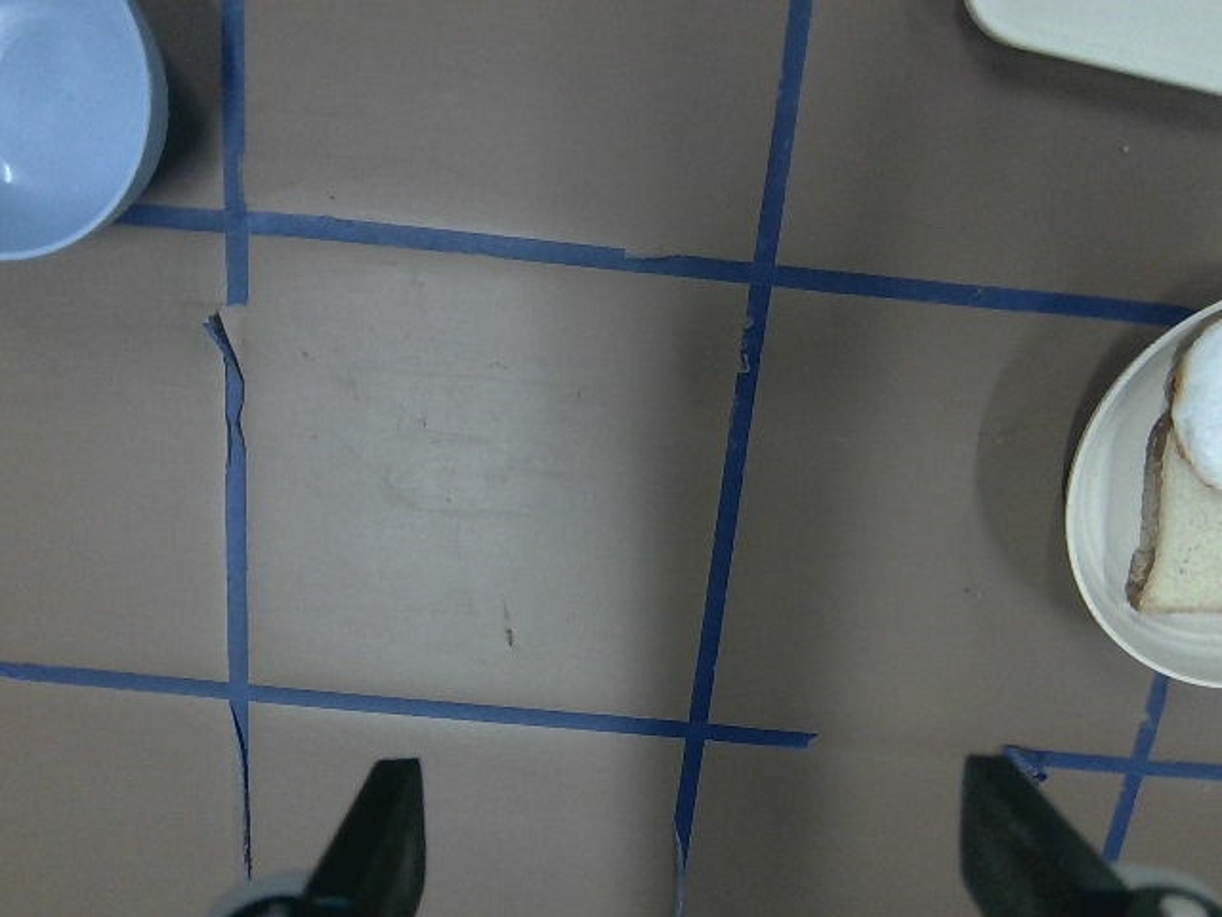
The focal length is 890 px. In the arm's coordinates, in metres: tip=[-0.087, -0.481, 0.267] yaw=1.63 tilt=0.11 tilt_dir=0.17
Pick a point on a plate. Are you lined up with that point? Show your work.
Plate: at (1177, 644)
Going straight down, the gripper lands at: (637, 456)
Gap right in the image: about 0.265 m
Gap up in the image: about -0.100 m
Image right, in the arm's axes = (cos(yaw), sin(yaw)) = (cos(1.63), sin(1.63)) = (-0.059, 0.998)
Image up, in the arm's axes = (-sin(yaw), cos(yaw)) = (-0.998, -0.059)
Move = gap right * image right + gap up * image up = 0.265 * (-0.059, 0.998) + (-0.100) * (-0.998, -0.059) = (0.084, 0.270) m
New position = tip + move = (-0.087, -0.481) + (0.084, 0.270) = (-0.003, -0.211) m
Distance to move = sqrt(0.084^2 + 0.270^2) = 0.283 m
Lined up (within 0.02 m)? 0.283 >= 0.02, so no
